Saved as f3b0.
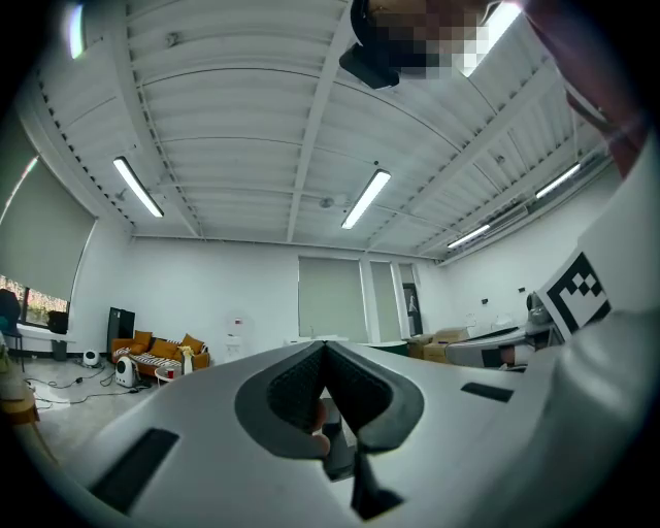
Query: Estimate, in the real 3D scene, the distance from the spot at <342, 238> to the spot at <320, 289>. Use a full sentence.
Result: The spot at <320, 289> lies at a distance from the spot at <342, 238> of about 1.25 m.
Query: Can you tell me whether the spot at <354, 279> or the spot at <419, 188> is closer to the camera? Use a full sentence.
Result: Checking the spot at <354, 279> against the spot at <419, 188>, the one with less depth is the spot at <419, 188>.
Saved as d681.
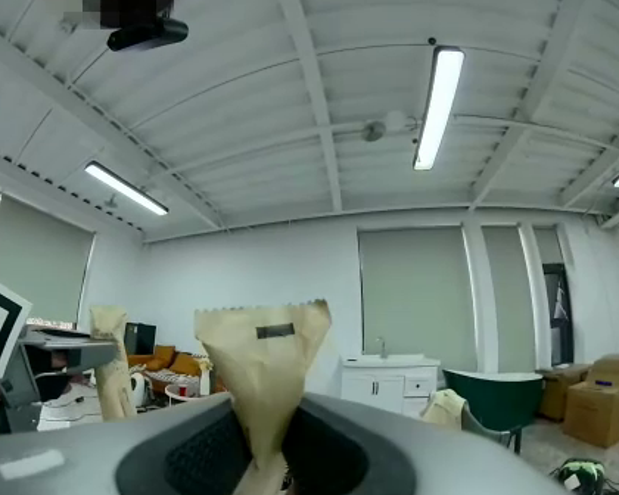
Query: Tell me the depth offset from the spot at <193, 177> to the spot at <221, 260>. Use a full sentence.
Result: The depth gap between the spot at <193, 177> and the farther spot at <221, 260> is 0.85 m.
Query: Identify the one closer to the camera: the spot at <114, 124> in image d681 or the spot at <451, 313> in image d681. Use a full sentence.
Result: When the spot at <114, 124> in image d681 and the spot at <451, 313> in image d681 are compared by distance to the camera, the closer is the spot at <114, 124> in image d681.
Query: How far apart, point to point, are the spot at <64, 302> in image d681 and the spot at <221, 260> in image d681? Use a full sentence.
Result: The segment joining the spot at <64, 302> in image d681 and the spot at <221, 260> in image d681 has a length of 2.72 m.
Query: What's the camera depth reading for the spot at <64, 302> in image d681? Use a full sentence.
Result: Along the camera's viewing axis, the spot at <64, 302> in image d681 is 2.12 m out.
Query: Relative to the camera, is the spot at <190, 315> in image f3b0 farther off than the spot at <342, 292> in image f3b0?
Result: No
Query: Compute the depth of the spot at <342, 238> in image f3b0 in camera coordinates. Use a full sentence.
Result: From the lens, the spot at <342, 238> in image f3b0 is about 3.53 m away.
